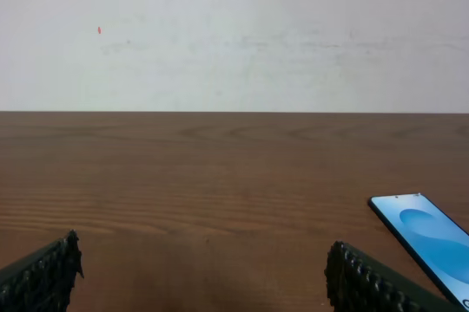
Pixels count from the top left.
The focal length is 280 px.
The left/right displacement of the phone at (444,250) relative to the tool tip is 0.25 metres to the right.
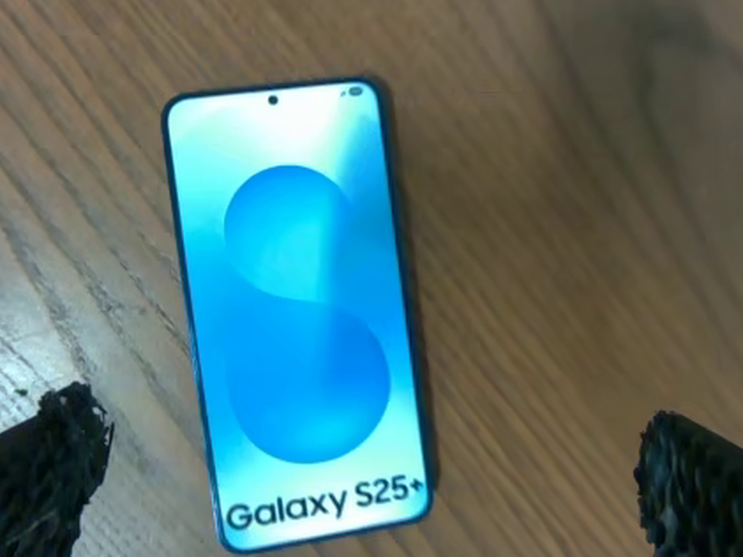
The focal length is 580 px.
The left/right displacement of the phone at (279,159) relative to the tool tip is 0.03 metres to the left.
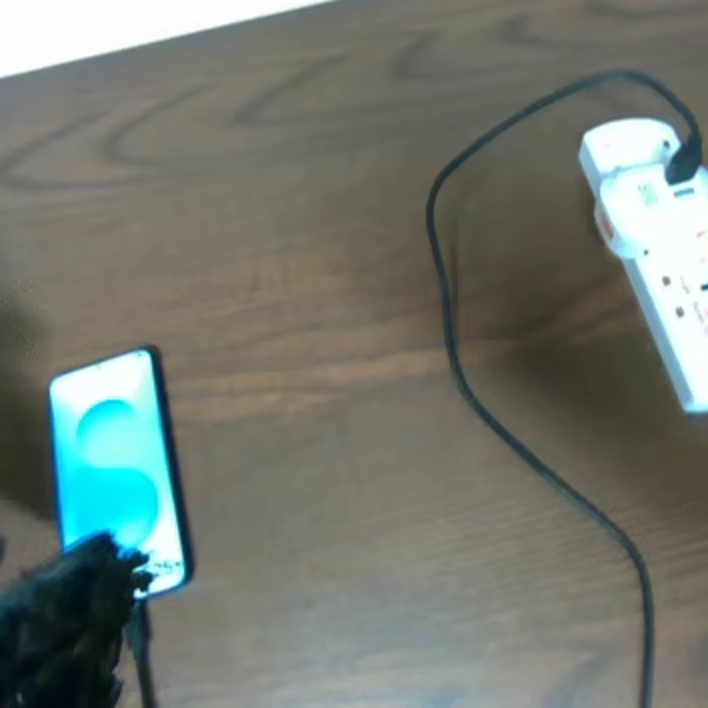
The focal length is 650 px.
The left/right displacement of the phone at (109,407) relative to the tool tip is 0.21 metres to the left.
